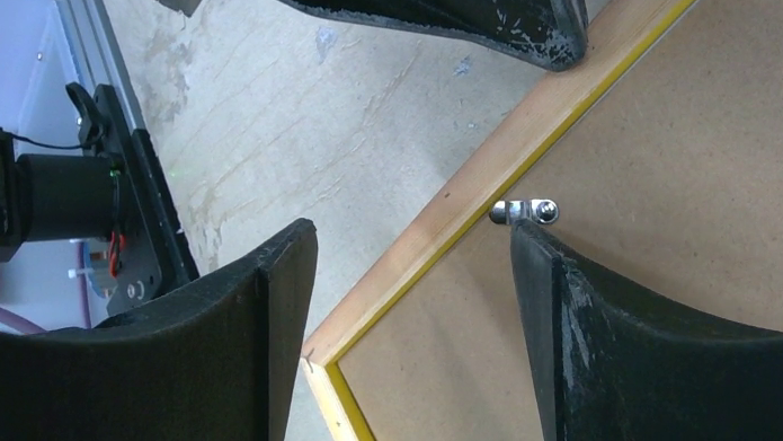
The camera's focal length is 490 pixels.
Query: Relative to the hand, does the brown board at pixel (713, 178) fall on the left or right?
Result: Looks like right.
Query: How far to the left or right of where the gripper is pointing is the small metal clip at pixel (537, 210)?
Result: 0.038 metres right or so.
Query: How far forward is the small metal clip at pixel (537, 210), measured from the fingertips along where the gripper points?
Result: About 0.005 metres along the axis.
